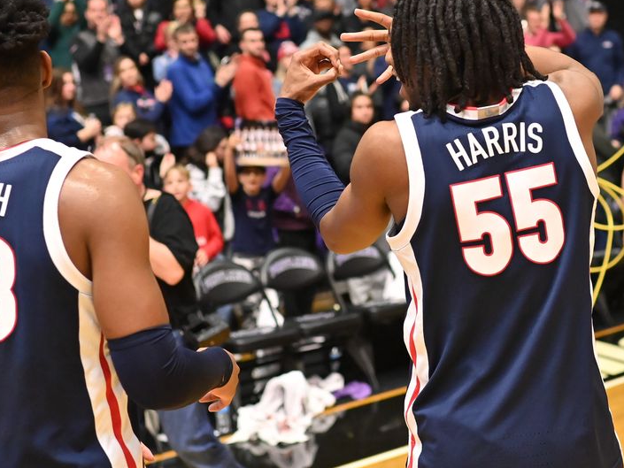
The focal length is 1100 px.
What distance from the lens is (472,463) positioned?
2.27m

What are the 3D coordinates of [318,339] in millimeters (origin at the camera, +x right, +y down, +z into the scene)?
(43, 706, 7407)

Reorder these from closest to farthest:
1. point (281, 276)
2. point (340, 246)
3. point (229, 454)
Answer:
point (340, 246) < point (229, 454) < point (281, 276)

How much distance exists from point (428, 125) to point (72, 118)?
6.10 m

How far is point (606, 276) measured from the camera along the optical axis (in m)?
8.41

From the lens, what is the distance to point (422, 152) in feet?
7.46

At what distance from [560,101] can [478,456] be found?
774 millimetres

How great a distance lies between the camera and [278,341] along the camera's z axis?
6877 mm

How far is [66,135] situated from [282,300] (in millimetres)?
1903

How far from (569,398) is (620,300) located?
6.72 meters

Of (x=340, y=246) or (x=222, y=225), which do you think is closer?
(x=340, y=246)

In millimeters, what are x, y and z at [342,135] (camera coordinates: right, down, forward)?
(218, -710, 7960)

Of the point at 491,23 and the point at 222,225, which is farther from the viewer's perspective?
the point at 222,225

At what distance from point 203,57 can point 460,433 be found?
8270 millimetres

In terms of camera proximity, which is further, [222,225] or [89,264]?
[222,225]

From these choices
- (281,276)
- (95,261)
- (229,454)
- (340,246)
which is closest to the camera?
(95,261)

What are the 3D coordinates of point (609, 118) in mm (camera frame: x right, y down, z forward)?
(2983, -1165, 10863)

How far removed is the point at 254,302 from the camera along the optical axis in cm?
750

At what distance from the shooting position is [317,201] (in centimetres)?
255

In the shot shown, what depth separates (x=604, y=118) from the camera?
10.9m

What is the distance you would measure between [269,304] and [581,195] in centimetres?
501

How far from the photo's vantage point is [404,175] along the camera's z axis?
7.48 feet

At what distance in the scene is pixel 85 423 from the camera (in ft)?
7.09
